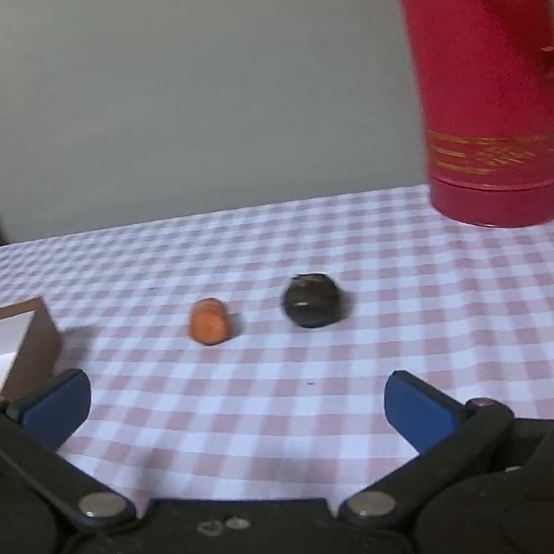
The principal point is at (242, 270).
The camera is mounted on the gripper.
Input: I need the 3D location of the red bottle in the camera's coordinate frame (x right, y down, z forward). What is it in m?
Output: (0.191, -0.166, 0.279)
